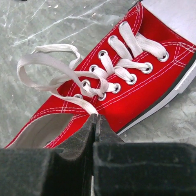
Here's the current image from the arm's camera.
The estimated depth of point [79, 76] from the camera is 0.166 metres.
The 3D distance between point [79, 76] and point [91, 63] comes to 0.017 metres.
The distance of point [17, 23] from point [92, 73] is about 0.203 metres.
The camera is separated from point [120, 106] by 0.153 metres.
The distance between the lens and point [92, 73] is 0.161 metres.
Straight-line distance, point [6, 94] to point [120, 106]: 0.203 metres.
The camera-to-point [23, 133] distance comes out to 0.171 metres.
